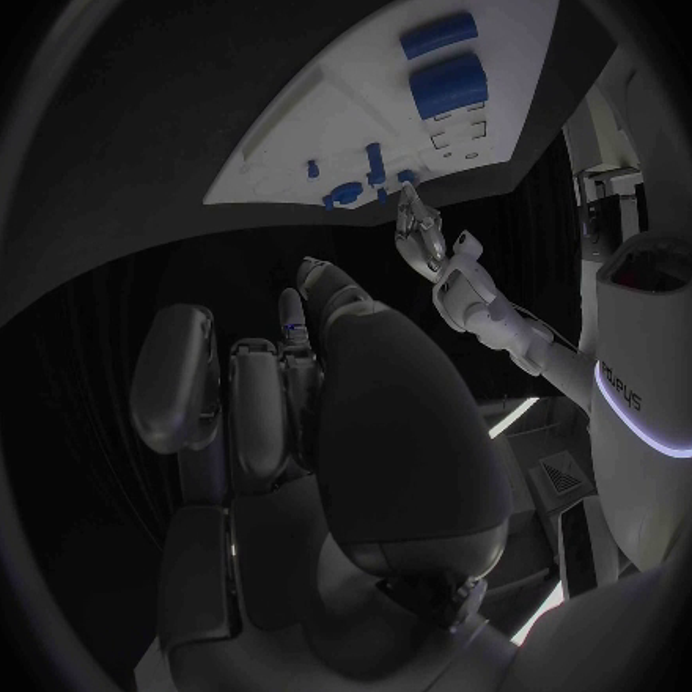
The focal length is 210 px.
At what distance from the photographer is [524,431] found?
7.164 feet

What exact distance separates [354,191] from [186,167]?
0.898 ft

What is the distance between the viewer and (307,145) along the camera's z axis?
171 mm

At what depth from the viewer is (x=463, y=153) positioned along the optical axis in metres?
0.24

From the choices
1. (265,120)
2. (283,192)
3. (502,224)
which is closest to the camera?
(265,120)

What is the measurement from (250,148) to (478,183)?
21.65 inches

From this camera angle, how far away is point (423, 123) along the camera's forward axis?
6.93 inches

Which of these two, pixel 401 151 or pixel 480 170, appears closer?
pixel 401 151

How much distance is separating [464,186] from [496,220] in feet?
2.72

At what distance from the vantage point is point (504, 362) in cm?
114.9

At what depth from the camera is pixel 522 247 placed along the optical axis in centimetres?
96.5

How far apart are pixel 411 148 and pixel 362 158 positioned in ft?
0.26

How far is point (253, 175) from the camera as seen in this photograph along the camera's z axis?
21.0 cm

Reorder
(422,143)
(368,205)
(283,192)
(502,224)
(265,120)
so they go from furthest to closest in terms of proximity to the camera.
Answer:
(502,224) > (368,205) > (283,192) > (422,143) > (265,120)

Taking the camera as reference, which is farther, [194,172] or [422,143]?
[422,143]

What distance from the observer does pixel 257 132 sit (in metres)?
0.14

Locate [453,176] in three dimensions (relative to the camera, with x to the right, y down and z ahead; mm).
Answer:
(240, -299, 378)

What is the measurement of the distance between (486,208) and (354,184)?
1.13m

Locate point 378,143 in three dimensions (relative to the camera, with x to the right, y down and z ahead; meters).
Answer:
(0.037, -0.177, 0.191)

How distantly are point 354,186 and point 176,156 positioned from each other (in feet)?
0.93

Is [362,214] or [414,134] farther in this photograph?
[362,214]

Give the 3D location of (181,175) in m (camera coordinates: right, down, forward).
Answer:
(-0.175, -0.149, 0.157)

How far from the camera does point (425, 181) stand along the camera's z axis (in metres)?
0.40
